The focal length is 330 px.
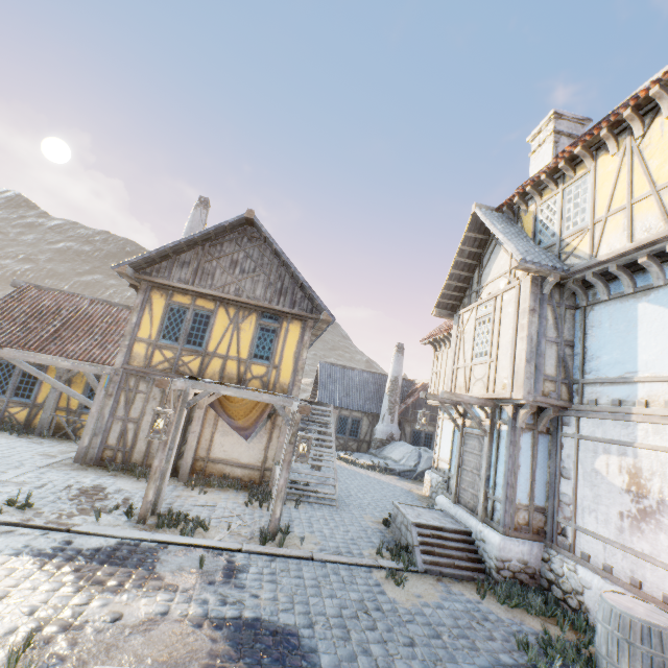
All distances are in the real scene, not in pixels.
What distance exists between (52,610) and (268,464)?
23.1ft

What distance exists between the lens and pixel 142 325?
36.0 ft

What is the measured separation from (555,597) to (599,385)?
14.3 feet

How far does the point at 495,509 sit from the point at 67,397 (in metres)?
15.1

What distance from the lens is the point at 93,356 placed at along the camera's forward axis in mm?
13133

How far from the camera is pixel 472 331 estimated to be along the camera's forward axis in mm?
10430

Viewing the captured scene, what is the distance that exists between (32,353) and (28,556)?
8.22 metres

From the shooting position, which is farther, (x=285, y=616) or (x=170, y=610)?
(x=285, y=616)

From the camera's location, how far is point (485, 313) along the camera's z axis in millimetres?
9750

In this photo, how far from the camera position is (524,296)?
815cm

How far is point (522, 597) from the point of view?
6566mm

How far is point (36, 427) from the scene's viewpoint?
12.5 m

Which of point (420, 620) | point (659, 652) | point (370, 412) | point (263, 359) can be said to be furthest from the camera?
point (370, 412)

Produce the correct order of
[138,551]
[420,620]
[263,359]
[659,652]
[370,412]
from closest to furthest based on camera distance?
[659,652] < [420,620] < [138,551] < [263,359] < [370,412]

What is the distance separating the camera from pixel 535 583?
7102 millimetres

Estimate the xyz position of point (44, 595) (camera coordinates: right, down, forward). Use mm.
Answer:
(-3801, 3431, 4383)

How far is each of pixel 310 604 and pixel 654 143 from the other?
10.3 metres

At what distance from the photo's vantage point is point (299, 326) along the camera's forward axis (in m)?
12.0

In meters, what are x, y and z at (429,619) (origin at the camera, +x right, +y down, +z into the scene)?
(1.57, 4.69, 5.49)

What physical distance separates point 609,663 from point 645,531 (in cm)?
220

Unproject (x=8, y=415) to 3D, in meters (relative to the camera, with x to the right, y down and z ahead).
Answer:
(-12.07, 3.04, 12.40)

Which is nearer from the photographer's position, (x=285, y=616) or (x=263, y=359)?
(x=285, y=616)
